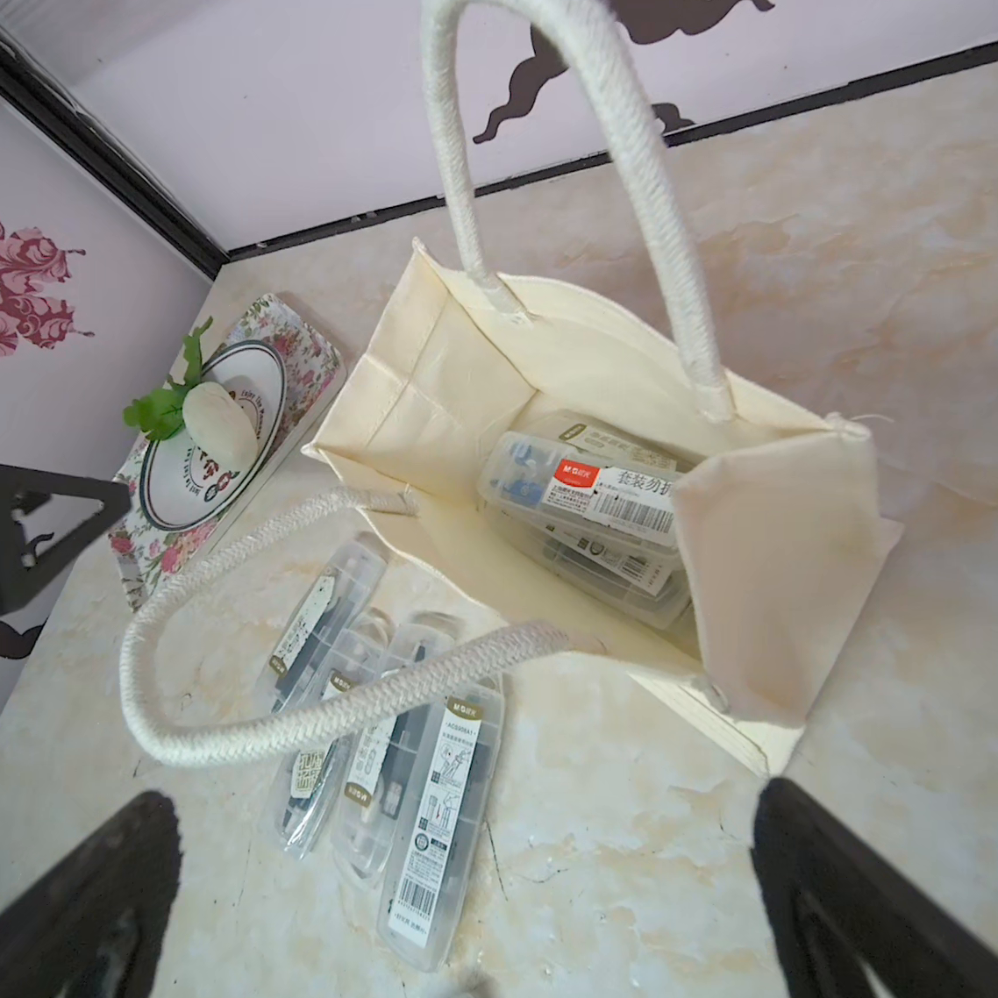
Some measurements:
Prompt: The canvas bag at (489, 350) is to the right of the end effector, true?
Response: yep

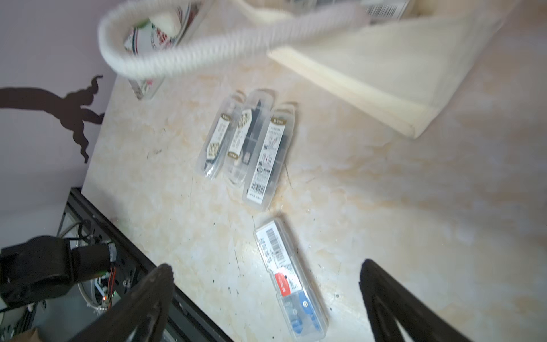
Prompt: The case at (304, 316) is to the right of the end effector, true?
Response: yep

